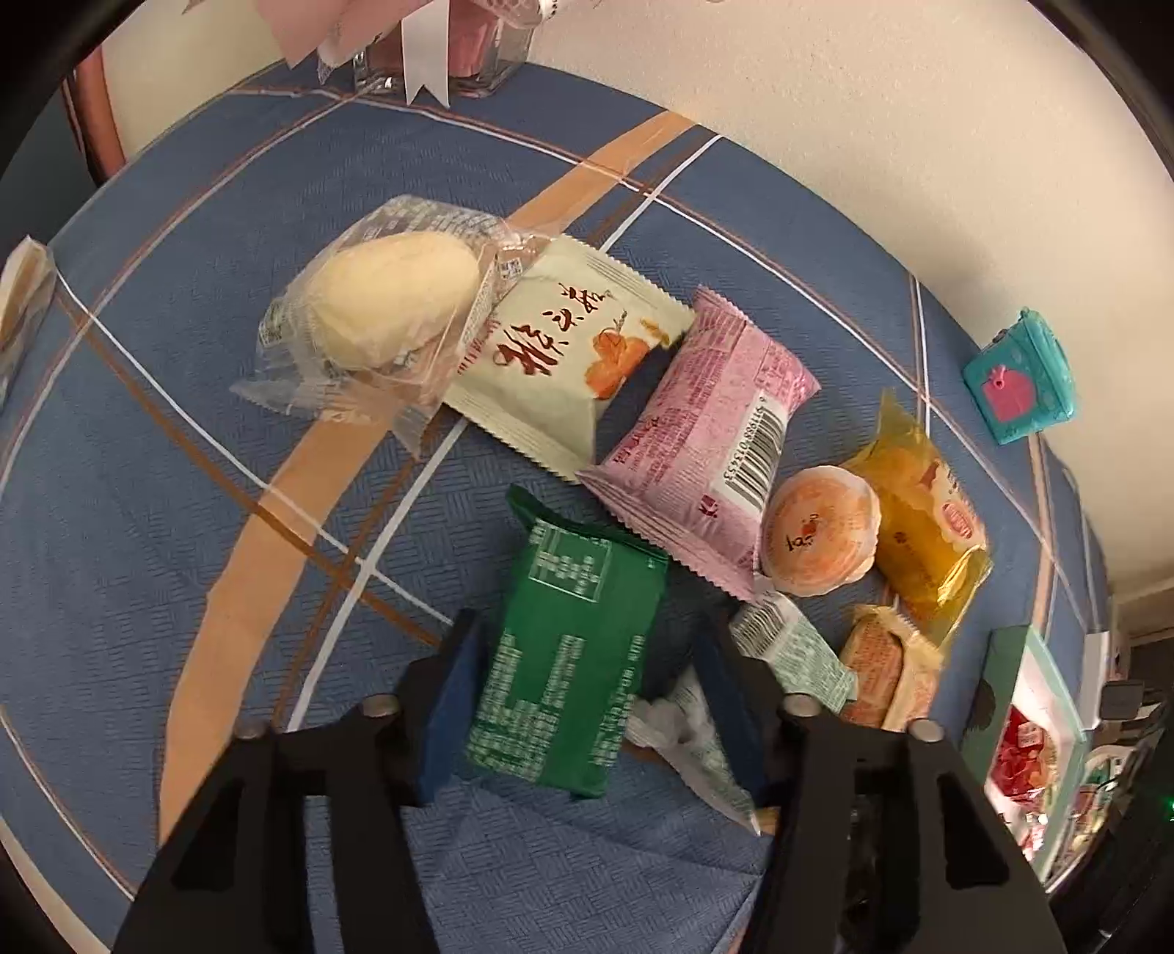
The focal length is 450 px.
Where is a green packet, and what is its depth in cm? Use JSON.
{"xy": [585, 588], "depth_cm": 11.6}
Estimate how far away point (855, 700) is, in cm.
12.6
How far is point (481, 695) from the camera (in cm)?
10.3
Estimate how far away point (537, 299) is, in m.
0.15
